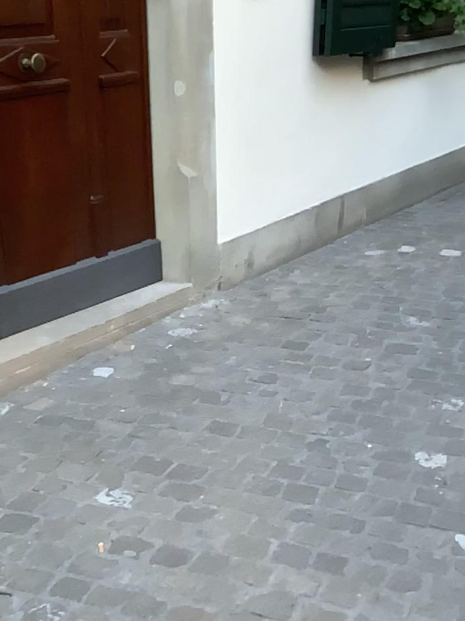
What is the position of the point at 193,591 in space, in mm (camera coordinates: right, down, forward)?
(-86, 620, 2300)

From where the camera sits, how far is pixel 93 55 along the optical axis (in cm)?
389

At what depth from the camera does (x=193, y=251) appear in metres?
4.29

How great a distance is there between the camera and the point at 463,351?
12.5 ft

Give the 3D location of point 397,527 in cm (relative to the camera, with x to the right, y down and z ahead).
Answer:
(41, 53, 262)

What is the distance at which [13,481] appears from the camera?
9.11 feet

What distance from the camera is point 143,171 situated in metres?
4.24

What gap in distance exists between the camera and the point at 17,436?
120 inches

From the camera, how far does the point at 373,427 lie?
3182 mm

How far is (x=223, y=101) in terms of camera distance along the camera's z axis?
4299 millimetres

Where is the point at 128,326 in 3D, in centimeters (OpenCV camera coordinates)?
(-39, 6, 396)

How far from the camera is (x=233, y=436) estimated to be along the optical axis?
3.09 m

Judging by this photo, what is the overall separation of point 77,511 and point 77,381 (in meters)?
0.89
